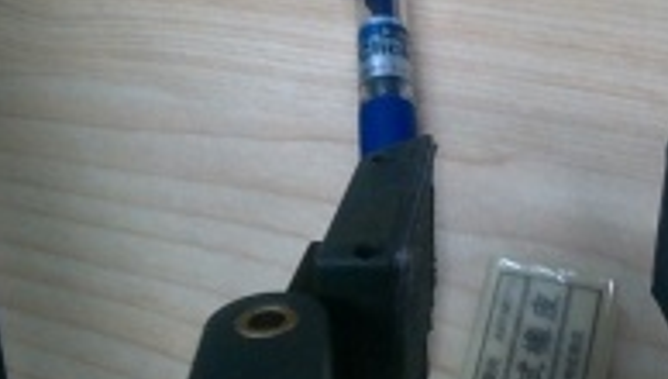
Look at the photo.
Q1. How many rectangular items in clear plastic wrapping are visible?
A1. One

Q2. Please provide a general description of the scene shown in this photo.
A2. The photo shows a light wood-grain surface with a black gripper part extending up from the bottom. A blue and clear pen lies at the top, just beyond the tip of the gripper part. At the lower right is a pale rectangular item in clear plastic wrapping, printed with dark characters.

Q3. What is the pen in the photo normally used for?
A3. It is normally used for writing or drawing with ink.

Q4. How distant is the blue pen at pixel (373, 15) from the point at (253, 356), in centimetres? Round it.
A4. 11

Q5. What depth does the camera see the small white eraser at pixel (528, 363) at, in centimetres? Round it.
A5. 12

